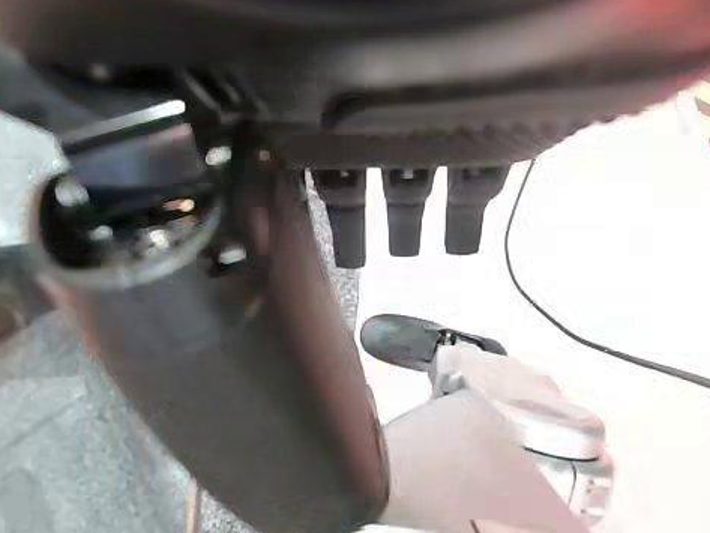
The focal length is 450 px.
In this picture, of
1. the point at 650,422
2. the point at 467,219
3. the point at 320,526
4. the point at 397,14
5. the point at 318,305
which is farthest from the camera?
the point at 650,422

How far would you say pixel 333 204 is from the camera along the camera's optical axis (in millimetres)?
136

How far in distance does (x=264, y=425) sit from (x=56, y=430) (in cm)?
79.0

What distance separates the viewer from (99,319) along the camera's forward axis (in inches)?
2.13

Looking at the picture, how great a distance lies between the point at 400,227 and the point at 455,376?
0.256 metres

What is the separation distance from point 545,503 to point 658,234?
0.532m

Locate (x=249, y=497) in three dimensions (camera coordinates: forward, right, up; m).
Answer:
(0.087, -0.021, -0.045)

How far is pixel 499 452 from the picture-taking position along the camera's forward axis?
0.824 feet

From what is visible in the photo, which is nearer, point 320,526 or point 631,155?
point 320,526

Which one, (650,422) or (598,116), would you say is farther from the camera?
(650,422)

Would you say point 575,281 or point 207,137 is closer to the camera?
point 207,137

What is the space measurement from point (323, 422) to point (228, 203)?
0.149 feet

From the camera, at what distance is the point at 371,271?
0.642 meters

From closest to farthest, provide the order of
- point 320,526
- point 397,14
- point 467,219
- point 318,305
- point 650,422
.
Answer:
point 397,14
point 318,305
point 320,526
point 467,219
point 650,422

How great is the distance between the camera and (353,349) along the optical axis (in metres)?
0.090

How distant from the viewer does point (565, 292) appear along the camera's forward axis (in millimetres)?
606

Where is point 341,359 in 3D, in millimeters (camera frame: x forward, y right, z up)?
(81, -2, -17)

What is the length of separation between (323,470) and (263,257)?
0.052 metres

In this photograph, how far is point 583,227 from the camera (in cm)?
62.8

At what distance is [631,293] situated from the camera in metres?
0.599

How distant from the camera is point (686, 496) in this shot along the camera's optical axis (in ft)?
1.766

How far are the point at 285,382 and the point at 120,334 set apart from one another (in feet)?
0.079

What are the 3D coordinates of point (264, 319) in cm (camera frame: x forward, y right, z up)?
(6.0, -1.2, -0.7)
